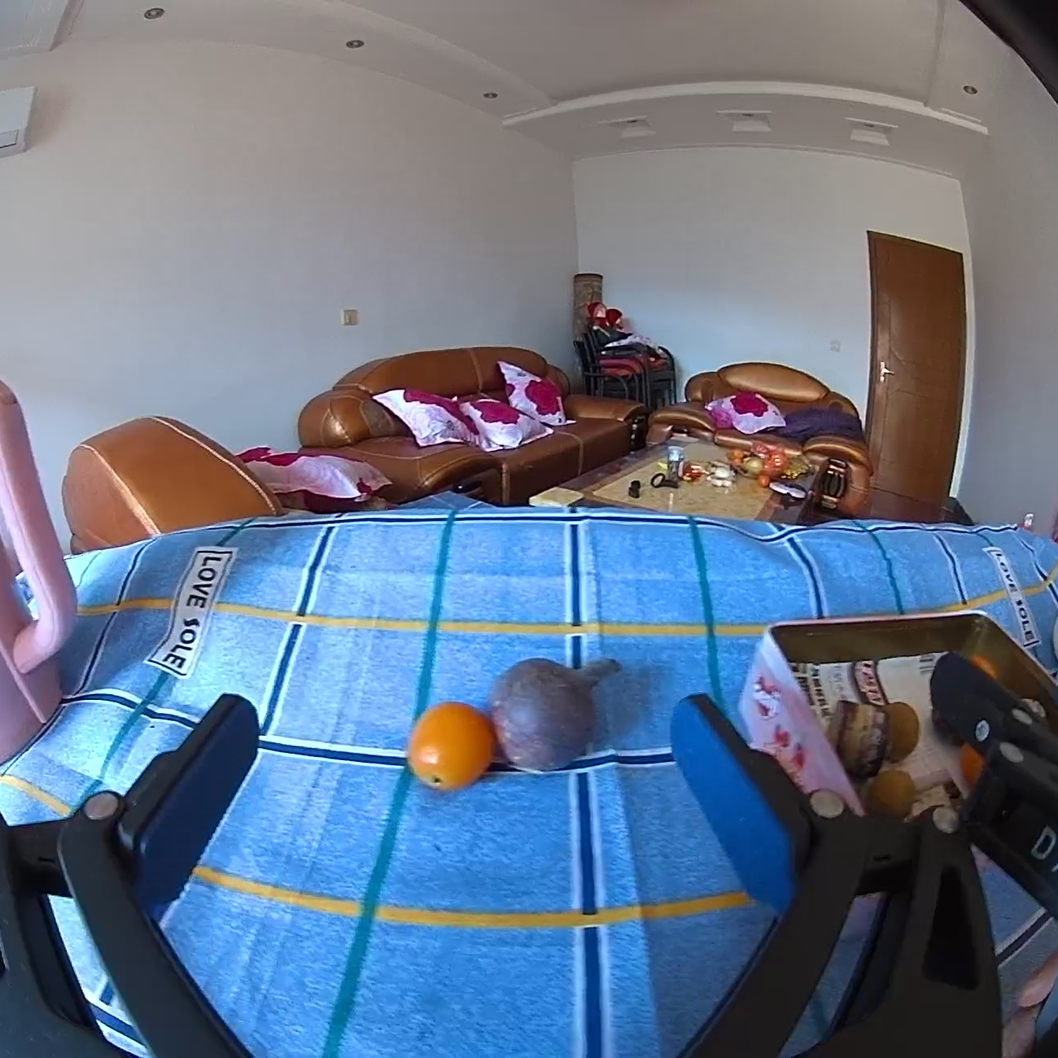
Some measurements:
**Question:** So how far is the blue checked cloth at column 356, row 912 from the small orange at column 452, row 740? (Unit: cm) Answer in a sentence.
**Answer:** From the blue checked cloth at column 356, row 912 to the small orange at column 452, row 740 it is 8.0 centimetres.

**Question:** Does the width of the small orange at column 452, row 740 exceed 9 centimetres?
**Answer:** no

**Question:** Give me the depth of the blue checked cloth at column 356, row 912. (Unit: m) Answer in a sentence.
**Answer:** The distance between the lens and the blue checked cloth at column 356, row 912 is 0.142 metres.

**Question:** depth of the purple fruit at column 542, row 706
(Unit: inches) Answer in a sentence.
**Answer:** From where the picture was taken, the purple fruit at column 542, row 706 is about 7.5 inches away.

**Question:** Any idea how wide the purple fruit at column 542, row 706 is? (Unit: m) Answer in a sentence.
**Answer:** Edge to edge, the purple fruit at column 542, row 706 spans 0.043 metres.

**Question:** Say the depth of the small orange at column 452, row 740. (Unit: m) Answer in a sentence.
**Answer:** The camera sees the small orange at column 452, row 740 at a depth of 0.192 metres.

